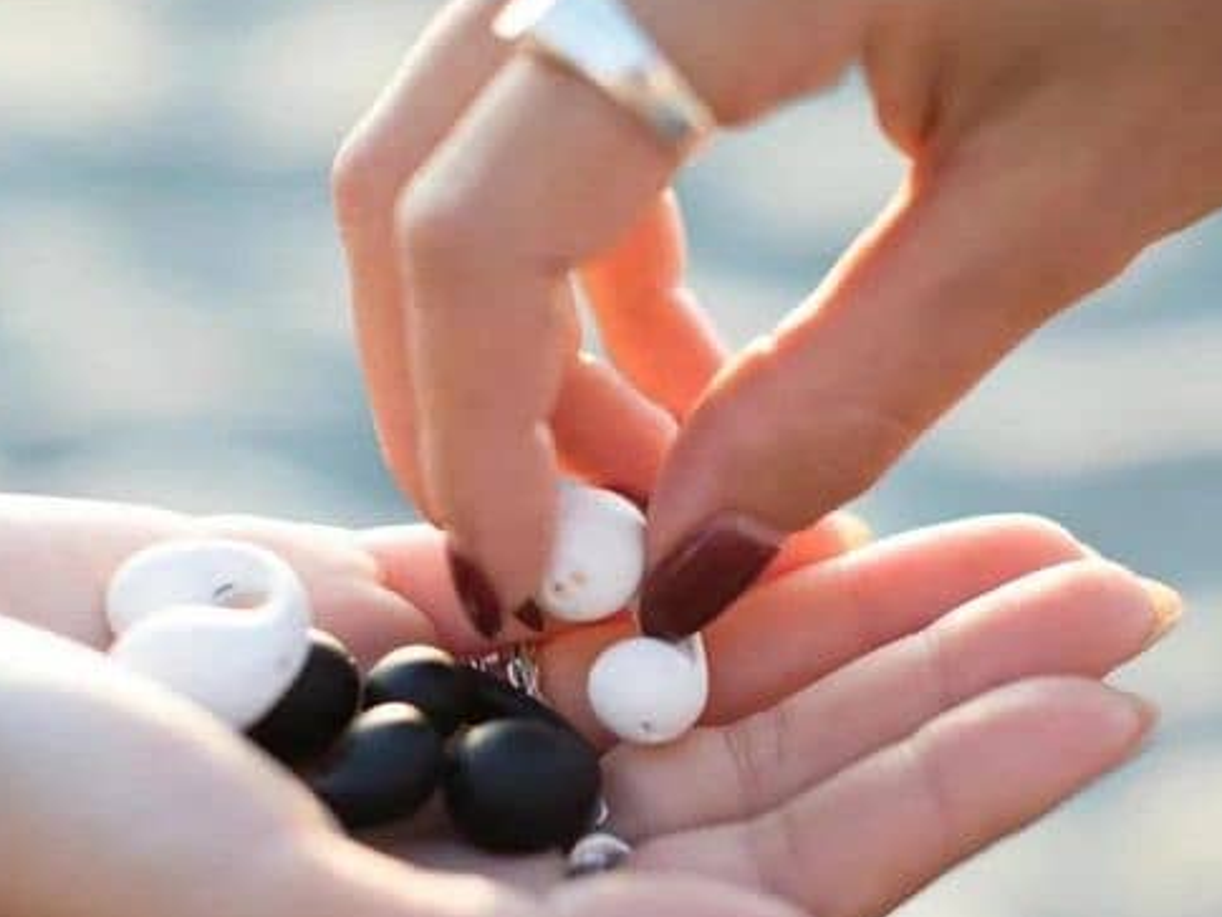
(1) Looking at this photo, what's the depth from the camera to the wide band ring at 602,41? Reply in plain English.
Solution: About 39.9 centimeters from the camera.
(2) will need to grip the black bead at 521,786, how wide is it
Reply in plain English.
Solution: Probably around 1.6 centimeters.
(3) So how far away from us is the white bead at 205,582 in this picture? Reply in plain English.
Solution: Maybe 44.5 centimeters.
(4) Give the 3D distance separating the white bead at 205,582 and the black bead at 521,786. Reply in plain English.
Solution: Around 4.6 centimeters, point to point.
